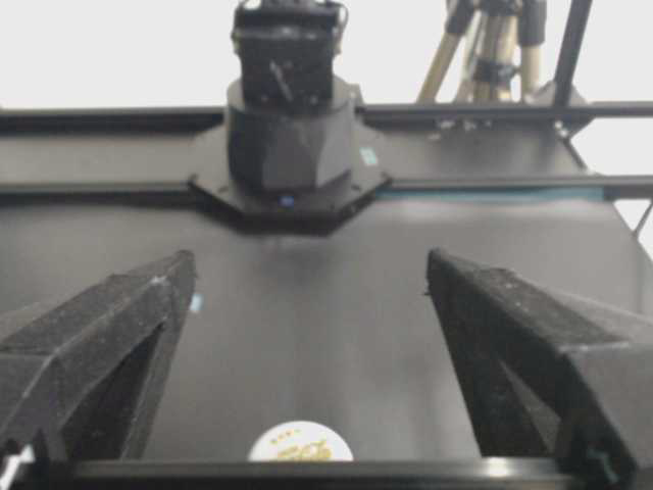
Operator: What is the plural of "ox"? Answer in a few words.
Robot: The plural is "oxen".
Operator: Relative to the camera, is the spot at (433, 333) farther off than the spot at (514, 129)?
Robot: nope
Operator: Of the spot at (363, 255) and the spot at (404, 120), which has the smaller depth?
Robot: Comparing how far the spot at (363, 255) and the spot at (404, 120) are from the camera, the nearer is the spot at (363, 255).
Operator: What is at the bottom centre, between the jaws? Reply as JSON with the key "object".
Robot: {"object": "round white disc with a gold design"}
Operator: Find the distance between the tripod at (490, 45) and the camera.
Robot: From the lens, the tripod at (490, 45) is about 0.756 m away.
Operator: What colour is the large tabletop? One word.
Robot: Black
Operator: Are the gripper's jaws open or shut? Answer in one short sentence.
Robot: The gripper's jaws are open.
